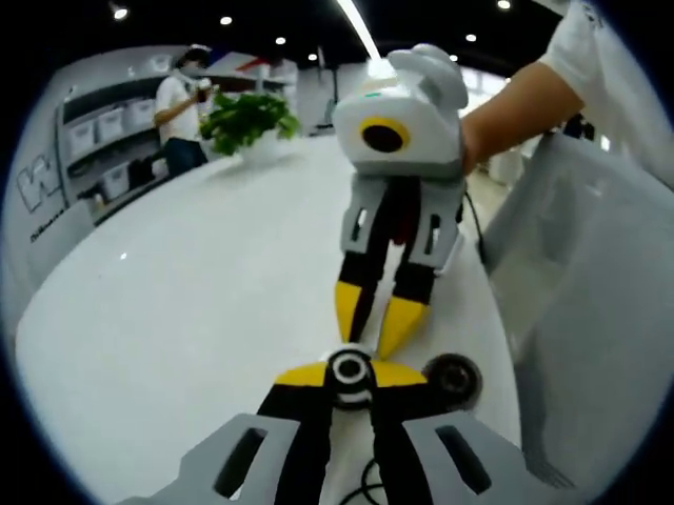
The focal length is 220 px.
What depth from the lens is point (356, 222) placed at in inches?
6.38

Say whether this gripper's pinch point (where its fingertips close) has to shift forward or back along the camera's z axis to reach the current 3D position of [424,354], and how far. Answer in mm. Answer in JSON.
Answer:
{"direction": "forward", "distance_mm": 31}

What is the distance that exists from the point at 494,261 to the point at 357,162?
0.668 feet

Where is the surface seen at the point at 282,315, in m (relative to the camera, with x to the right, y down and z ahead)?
(-0.053, 0.049, 0.182)

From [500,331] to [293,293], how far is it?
0.632ft

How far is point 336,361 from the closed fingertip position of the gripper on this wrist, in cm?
1.3

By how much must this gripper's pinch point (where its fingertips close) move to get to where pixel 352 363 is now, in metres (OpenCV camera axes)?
(0.001, 0.006, 0.011)

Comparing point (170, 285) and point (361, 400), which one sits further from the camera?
point (170, 285)

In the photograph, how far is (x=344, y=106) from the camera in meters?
0.102

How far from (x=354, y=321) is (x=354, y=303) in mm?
13

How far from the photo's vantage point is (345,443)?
3.83 inches

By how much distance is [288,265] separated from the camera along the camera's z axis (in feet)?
0.780

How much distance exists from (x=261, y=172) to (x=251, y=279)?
1.765 feet

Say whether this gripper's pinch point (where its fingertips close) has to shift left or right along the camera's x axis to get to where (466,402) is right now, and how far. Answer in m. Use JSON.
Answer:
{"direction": "right", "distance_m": 0.067}

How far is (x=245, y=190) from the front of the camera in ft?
1.581

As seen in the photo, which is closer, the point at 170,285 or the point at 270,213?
the point at 170,285

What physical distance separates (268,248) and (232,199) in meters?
0.259

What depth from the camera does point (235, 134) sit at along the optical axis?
592 millimetres

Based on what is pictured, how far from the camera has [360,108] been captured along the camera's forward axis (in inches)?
3.85

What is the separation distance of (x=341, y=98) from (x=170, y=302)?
5194mm

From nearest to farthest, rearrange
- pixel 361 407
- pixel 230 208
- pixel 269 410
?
1. pixel 269 410
2. pixel 361 407
3. pixel 230 208

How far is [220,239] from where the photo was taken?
0.295 metres

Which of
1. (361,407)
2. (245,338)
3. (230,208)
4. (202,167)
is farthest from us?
(202,167)

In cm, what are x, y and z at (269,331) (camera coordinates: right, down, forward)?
(-6.1, 6.0, 16.7)

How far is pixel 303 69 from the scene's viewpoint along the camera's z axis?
11.624 ft

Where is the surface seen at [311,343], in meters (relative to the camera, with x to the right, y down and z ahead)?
(-0.025, 0.064, 0.159)

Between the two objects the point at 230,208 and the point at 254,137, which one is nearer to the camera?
the point at 230,208
